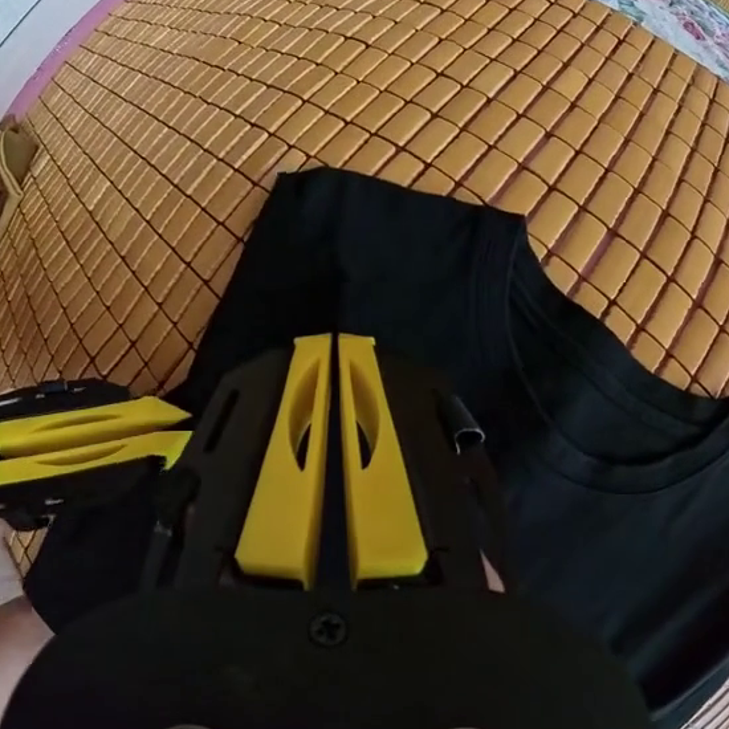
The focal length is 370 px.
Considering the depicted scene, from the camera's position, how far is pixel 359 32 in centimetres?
22.0

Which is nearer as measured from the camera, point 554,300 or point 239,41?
point 554,300

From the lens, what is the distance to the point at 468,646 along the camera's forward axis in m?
0.045

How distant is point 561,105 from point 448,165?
94 mm

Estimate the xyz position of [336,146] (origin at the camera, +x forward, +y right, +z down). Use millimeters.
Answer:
(211, -16, -139)

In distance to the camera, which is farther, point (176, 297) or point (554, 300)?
point (176, 297)

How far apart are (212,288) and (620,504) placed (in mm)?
260

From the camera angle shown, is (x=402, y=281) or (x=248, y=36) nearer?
(x=402, y=281)

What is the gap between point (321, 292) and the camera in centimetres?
19.5

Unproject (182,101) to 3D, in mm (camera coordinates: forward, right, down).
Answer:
(249, -157, -232)

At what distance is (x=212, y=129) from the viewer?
0.769 ft

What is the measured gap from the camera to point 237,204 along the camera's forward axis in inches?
8.70

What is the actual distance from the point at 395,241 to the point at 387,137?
77 mm

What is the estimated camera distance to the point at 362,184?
194mm

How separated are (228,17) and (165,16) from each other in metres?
0.144

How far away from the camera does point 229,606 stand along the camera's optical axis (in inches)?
1.84

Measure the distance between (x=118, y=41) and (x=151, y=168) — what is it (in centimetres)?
32.4

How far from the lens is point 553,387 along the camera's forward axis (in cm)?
17.0

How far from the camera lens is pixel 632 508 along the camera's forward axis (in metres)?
0.155

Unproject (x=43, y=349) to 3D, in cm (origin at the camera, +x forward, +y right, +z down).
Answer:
(24.6, -27.9, -0.8)

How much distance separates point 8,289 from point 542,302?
489mm
